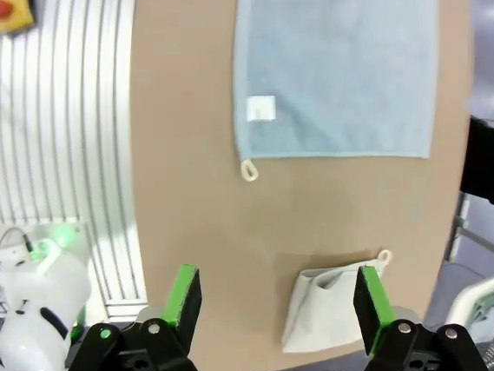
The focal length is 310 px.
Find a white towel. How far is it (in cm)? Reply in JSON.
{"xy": [321, 321], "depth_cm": 51.6}
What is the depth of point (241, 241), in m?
0.455
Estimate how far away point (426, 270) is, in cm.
61.4
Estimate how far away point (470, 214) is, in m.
1.913
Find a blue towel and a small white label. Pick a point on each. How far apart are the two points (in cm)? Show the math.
Blue towel: at (336, 58), depth ~ 42.2 cm
Small white label: at (261, 106), depth ~ 40.9 cm
Difference in the image plane ~ 13.1 cm
Depth difference = 42.2 - 40.9 = 1.3 cm
Total distance = sqrt(difference in the image plane**2 + depth difference**2) = sqrt(13.1**2 + 1.3**2) = 13.2 cm
